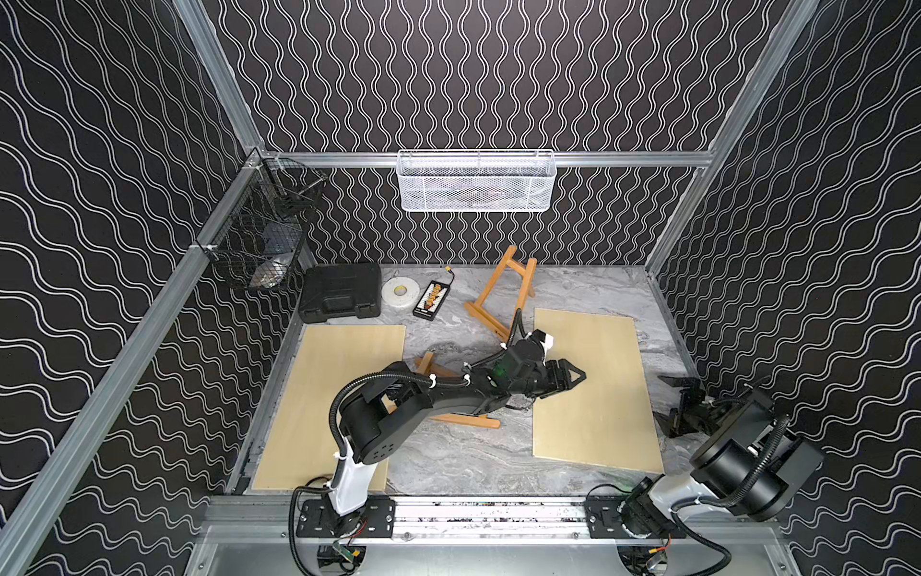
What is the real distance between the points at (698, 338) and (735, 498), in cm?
67.3
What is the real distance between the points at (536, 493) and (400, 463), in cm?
31.5
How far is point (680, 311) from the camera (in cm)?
111.4
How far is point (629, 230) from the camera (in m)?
1.153
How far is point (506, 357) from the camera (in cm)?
69.4
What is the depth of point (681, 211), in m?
1.064
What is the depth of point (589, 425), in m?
0.889
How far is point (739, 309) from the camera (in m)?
0.858
